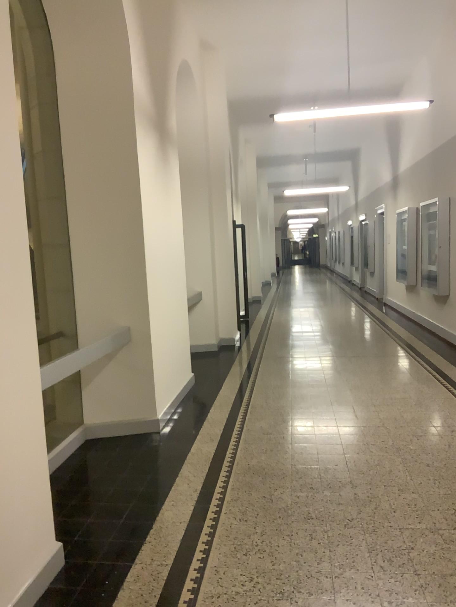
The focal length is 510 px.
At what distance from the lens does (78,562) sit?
8.59 feet

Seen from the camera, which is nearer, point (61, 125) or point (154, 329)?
point (61, 125)

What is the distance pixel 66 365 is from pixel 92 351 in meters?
0.27

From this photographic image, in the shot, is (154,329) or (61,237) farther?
(154,329)

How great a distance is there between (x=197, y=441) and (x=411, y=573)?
211 cm

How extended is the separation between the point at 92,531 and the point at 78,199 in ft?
8.54

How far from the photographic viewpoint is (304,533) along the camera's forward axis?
9.12 feet

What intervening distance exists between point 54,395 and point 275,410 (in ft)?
6.61

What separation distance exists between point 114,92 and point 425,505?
3830 mm

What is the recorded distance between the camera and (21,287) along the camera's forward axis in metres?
2.39

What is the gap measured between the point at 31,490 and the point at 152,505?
1.00m

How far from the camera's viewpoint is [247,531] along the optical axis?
2.83 metres

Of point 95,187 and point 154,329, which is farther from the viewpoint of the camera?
point 154,329

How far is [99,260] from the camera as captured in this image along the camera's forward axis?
14.2 ft

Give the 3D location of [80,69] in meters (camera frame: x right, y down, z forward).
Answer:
(-1.20, -1.88, 4.17)

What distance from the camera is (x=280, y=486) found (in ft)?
11.0

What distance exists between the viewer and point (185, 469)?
145 inches

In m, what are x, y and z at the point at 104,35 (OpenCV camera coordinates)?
(-1.00, -2.13, 4.12)

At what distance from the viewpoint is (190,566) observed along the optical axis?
8.32 ft

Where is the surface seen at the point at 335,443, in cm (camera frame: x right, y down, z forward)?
(85, 116, 401)

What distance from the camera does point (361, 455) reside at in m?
3.76
